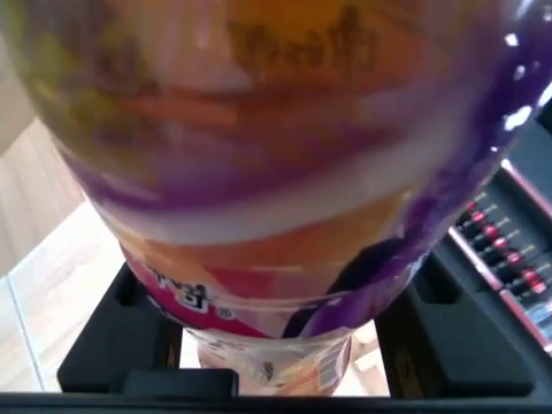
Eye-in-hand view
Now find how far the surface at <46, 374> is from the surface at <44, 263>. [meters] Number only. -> 0.103
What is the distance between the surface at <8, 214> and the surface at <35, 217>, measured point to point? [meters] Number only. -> 0.144
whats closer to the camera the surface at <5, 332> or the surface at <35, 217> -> surface at <5, 332>
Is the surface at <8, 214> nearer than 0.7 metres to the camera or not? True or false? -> false
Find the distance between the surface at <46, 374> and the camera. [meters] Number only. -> 0.335
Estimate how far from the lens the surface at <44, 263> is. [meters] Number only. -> 0.350
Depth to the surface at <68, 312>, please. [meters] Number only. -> 0.330
